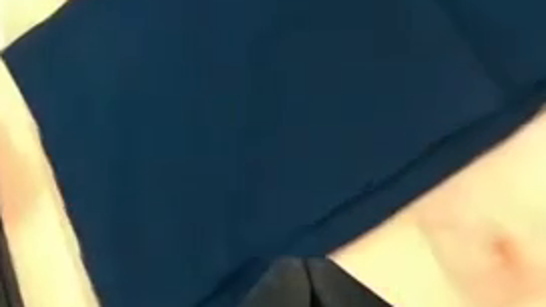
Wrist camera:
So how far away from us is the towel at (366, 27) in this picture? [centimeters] 30.9 centimeters
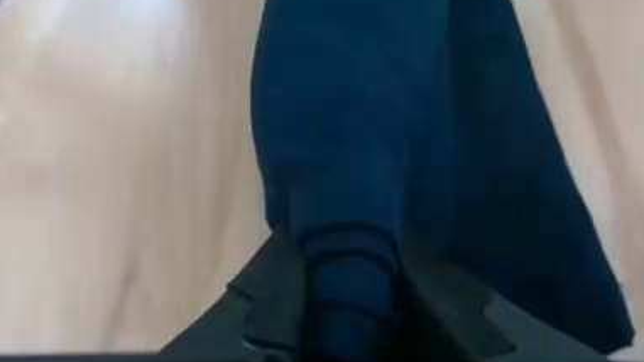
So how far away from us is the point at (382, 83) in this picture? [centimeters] 13.9 centimeters
